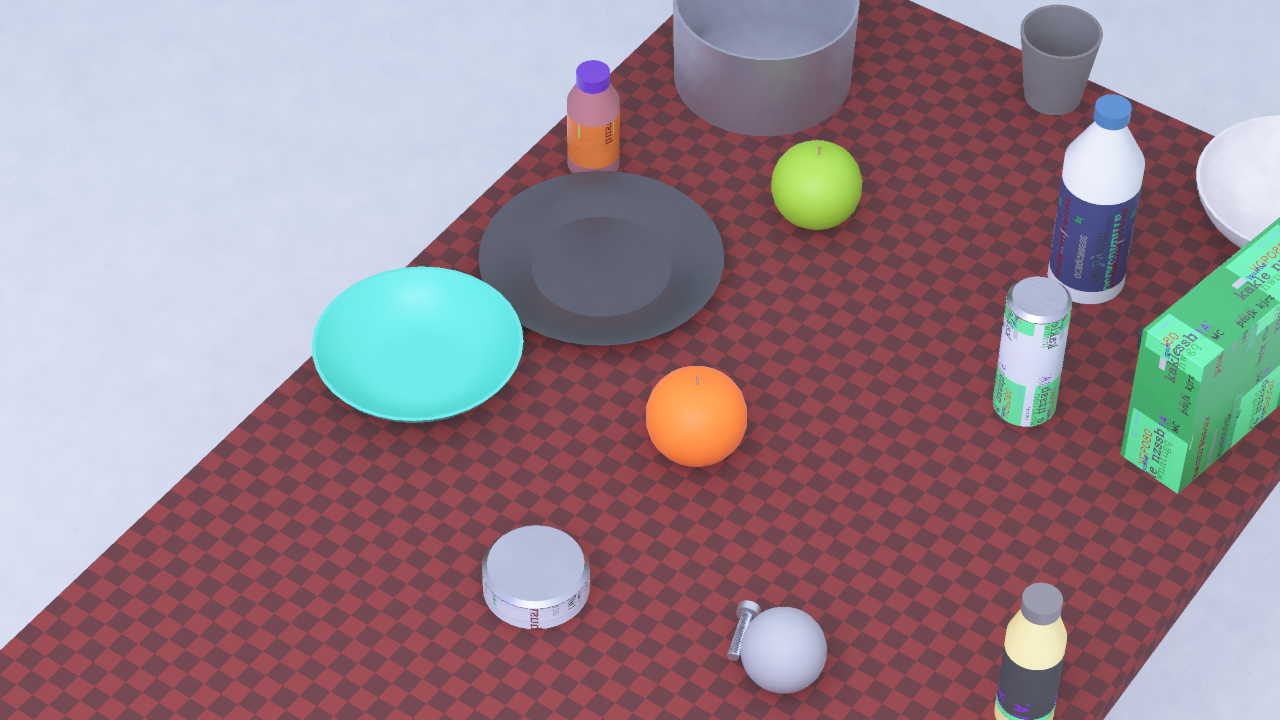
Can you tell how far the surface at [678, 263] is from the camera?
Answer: 2.72 metres.
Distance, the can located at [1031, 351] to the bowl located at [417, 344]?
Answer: 0.52 metres.
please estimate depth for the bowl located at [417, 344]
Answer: 2.65 metres.
